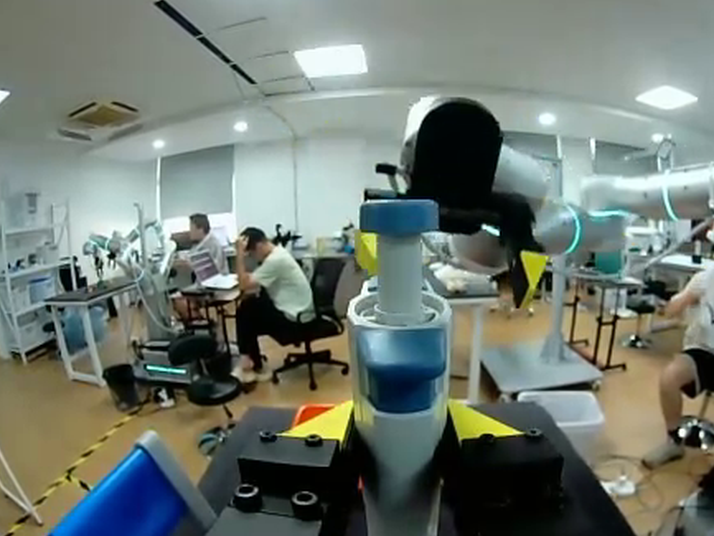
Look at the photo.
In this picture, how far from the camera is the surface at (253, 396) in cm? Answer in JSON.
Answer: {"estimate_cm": 228}
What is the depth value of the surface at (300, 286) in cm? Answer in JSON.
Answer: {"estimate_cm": 245}
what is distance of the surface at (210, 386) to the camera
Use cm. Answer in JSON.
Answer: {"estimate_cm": 169}
